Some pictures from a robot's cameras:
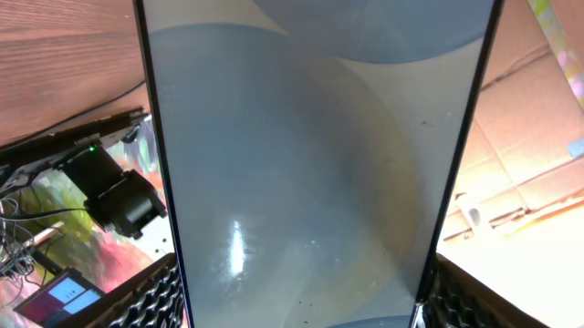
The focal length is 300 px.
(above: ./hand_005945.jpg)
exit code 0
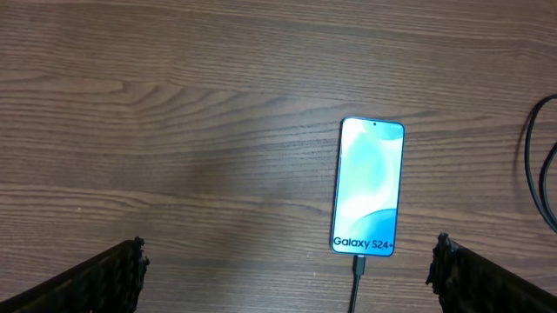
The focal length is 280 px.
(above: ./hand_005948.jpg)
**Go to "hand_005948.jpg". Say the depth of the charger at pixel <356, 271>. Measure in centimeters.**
That's 32.5 cm.

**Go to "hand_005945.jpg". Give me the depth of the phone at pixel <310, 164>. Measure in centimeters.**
That's 7.9 cm.

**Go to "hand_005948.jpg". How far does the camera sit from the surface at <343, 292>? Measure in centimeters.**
The depth is 32.9 cm.

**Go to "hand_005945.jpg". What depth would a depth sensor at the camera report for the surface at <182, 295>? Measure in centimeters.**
Maybe 9.0 cm.

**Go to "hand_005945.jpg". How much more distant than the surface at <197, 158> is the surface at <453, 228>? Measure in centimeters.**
I'd say 86.7 cm.

